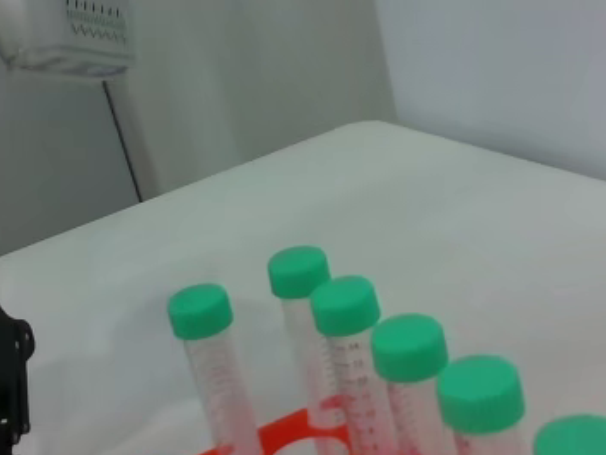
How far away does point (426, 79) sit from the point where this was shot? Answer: Roughly 810 millimeters
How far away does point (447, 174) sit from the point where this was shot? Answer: Roughly 752 millimeters
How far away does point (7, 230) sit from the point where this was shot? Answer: Roughly 1822 millimeters
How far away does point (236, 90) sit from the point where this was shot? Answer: Roughly 1431 millimeters
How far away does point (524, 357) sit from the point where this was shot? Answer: Roughly 504 millimeters
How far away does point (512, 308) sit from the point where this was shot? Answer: Roughly 551 millimeters
